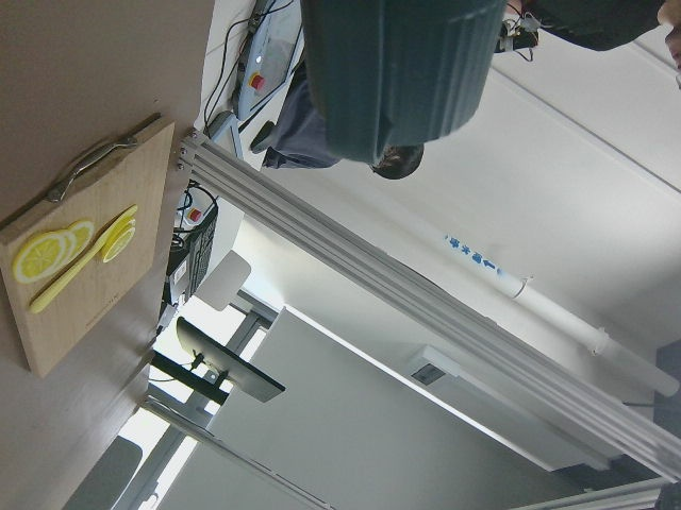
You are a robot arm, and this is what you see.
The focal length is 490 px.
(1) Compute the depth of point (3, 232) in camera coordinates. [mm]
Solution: 433 mm.
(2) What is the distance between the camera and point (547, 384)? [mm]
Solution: 683 mm.
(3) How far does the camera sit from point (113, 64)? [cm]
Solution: 44.3 cm.
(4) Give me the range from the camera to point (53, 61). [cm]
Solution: 37.4 cm.
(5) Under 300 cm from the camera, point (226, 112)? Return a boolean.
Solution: True
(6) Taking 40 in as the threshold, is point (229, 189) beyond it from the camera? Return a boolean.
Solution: False
